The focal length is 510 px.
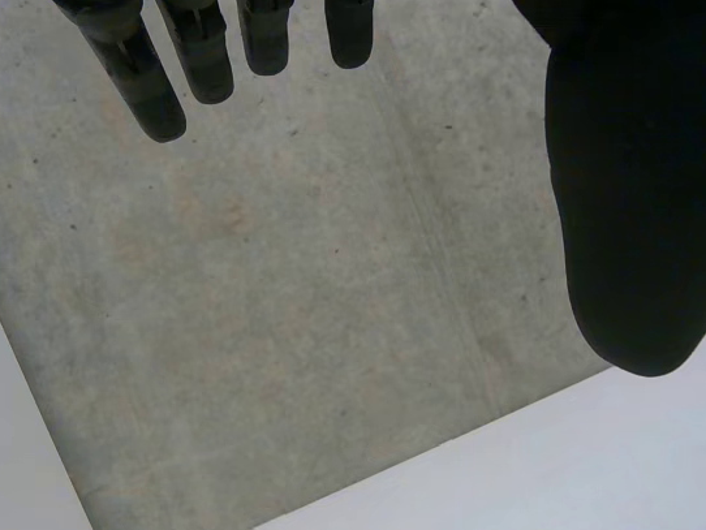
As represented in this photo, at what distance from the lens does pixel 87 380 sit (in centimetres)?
67.9

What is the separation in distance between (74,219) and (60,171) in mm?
64

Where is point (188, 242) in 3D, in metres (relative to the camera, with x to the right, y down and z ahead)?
(-0.219, -0.030, 0.687)

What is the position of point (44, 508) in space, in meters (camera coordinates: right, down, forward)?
(-0.354, 0.281, 0.597)

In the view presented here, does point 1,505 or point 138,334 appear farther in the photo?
point 138,334

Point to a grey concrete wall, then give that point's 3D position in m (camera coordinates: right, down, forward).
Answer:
(292, 311), at (-0.083, 0.065, 0.709)

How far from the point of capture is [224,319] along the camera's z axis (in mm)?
698

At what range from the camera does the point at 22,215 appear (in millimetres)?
660

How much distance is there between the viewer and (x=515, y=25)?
729 mm

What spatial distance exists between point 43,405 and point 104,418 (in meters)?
0.077

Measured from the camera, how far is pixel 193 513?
70.4cm

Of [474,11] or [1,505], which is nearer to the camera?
[1,505]

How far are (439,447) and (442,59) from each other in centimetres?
55.6

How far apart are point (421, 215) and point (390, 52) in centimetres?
23.1

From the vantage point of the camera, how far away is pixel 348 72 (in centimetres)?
70.1

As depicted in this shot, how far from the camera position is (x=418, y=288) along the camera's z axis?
28.74 inches

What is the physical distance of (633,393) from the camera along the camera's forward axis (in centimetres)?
67.7
